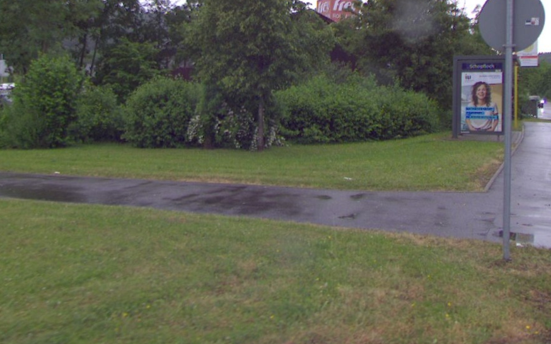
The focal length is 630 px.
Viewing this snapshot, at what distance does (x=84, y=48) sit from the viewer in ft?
114

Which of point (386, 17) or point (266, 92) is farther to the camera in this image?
point (386, 17)

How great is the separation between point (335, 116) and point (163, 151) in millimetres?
6928

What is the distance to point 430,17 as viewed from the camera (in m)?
26.9

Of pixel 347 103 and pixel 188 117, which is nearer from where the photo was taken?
pixel 188 117

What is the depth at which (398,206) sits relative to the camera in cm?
939

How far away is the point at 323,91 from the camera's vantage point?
74.0ft

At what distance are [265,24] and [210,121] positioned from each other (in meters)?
3.76

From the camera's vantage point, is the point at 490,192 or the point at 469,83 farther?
the point at 469,83

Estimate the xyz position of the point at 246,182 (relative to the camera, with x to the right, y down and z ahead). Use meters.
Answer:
(-0.56, 0.18, 11.94)

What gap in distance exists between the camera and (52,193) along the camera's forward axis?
10.4m

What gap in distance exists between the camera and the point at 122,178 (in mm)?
12520

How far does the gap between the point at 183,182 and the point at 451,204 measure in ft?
16.3

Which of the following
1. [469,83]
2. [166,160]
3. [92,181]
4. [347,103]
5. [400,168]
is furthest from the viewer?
[347,103]

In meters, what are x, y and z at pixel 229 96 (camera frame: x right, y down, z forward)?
(-1.41, -2.23, 18.98)

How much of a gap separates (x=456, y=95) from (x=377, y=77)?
9.25m

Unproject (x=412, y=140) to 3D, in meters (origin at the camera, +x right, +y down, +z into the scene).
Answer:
(4.06, -0.91, 18.91)

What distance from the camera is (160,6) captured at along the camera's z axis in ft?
111

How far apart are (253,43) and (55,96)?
7.27 metres

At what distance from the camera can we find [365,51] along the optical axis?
28348 mm

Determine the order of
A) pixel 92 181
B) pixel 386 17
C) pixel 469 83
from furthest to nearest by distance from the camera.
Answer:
pixel 386 17 → pixel 469 83 → pixel 92 181

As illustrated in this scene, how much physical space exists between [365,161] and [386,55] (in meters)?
14.0

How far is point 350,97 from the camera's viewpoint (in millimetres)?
22143
